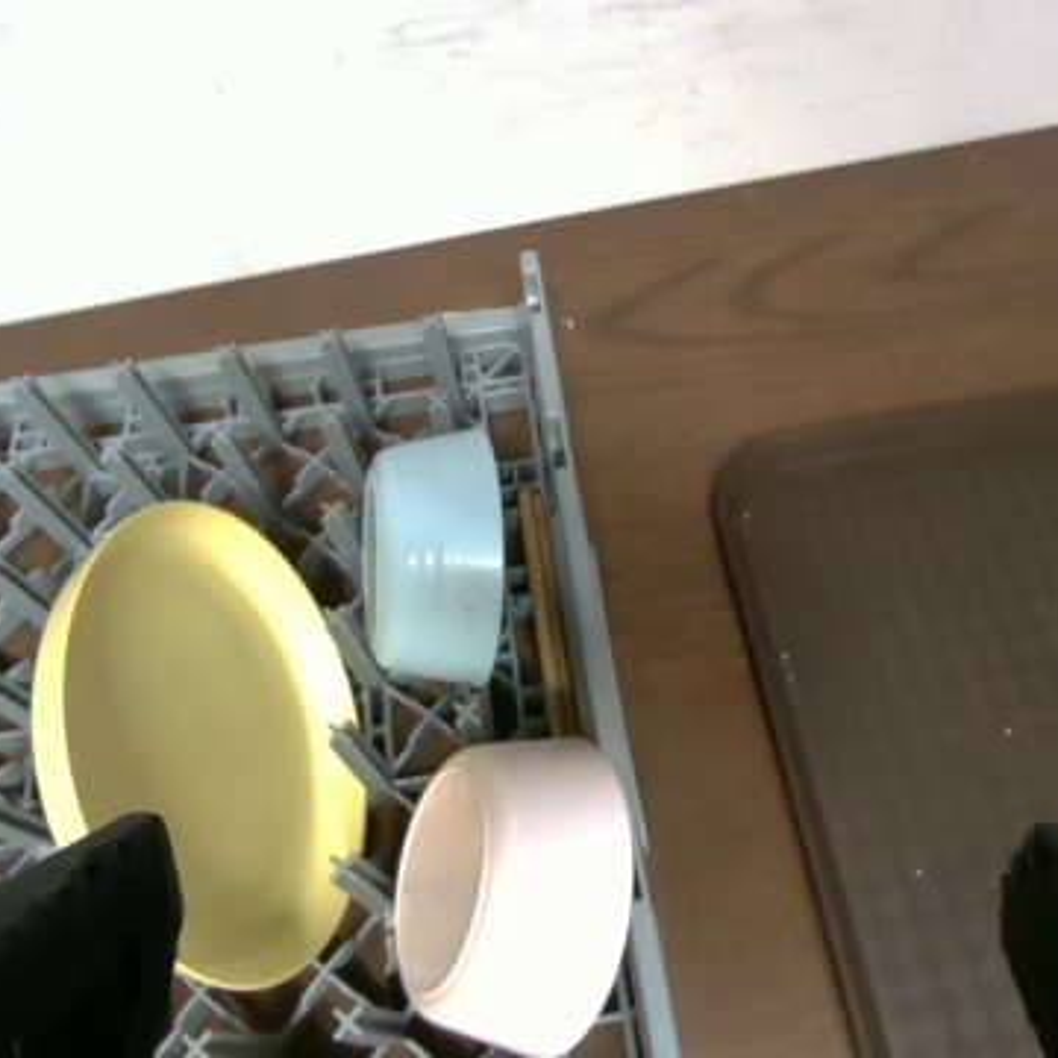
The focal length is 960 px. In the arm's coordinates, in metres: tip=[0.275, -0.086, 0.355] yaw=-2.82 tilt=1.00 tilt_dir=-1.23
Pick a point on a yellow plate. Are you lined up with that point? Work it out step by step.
Yellow plate: at (192, 692)
Going straight down, the gripper lands at: (606, 1048)
Error right in the picture ≈ -0.166 m
Error up in the picture ≈ 0.121 m
Picture right, in the arm's axes = (cos(yaw), sin(yaw)) = (cos(-2.82), sin(-2.82)) = (-0.949, -0.316)
Picture up, in the arm's axes = (-sin(yaw), cos(yaw)) = (0.316, -0.949)
Move = error right × picture right + error up × picture up = -0.166 × (-0.949, -0.316) + 0.121 × (0.316, -0.949) = (0.196, -0.062) m
Target = tip + move = (0.275, -0.086) + (0.196, -0.062) = (0.471, -0.148) m
Length of the move = √(0.196² + (-0.062)²) = 0.206 m
Lined up (within 0.02 m)? 0.206 ≥ 0.02, so no
